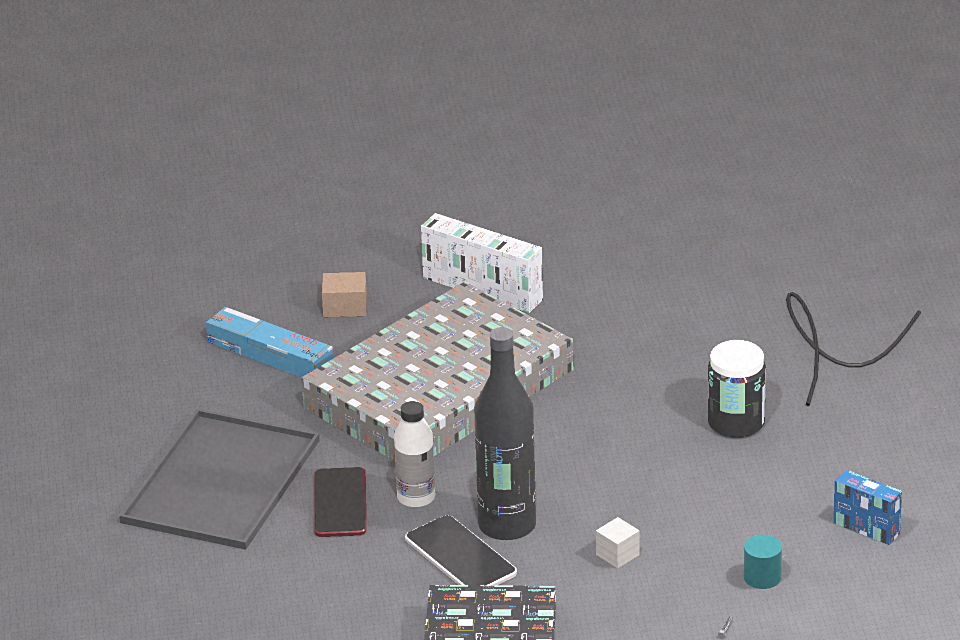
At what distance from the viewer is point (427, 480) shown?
5068 mm

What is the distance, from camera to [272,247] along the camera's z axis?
560.3 cm

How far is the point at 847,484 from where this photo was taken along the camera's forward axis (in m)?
4.982

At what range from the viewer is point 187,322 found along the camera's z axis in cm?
545.2

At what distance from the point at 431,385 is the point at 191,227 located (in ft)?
1.988

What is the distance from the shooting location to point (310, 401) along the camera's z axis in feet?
17.234

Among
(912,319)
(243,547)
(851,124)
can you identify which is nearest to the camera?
(243,547)

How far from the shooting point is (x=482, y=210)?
18.598ft

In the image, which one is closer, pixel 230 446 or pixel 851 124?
pixel 230 446

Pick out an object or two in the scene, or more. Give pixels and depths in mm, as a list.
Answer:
- bottle (414, 457): 5038 mm
- box (267, 342): 5344 mm

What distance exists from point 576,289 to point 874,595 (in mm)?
795

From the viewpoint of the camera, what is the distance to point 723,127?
583.9 cm

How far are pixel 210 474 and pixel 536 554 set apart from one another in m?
0.470

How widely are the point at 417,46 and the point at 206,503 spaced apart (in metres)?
1.203

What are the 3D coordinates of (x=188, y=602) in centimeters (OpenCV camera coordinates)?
(-37.3, 36.1, 493.3)

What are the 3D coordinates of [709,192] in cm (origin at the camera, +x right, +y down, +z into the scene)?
(33.8, -18.8, 569.2)

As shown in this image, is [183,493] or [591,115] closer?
[183,493]

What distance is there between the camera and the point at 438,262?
5493 millimetres
